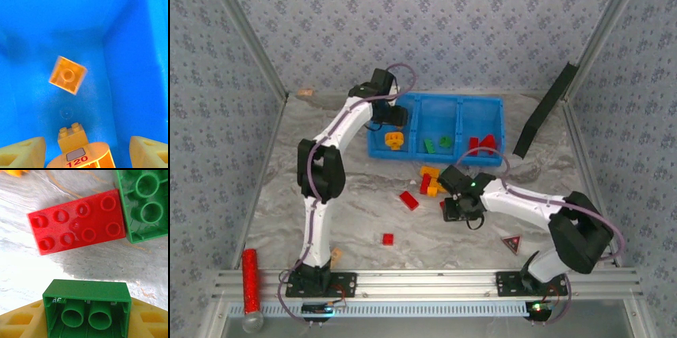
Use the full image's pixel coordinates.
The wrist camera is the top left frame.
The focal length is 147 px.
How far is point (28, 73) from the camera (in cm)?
19.0
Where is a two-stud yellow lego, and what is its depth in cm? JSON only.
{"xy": [72, 136], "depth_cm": 16.3}
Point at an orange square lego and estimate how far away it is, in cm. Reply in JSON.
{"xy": [67, 74], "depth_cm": 16.8}
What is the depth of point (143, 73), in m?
0.115
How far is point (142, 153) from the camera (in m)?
0.073
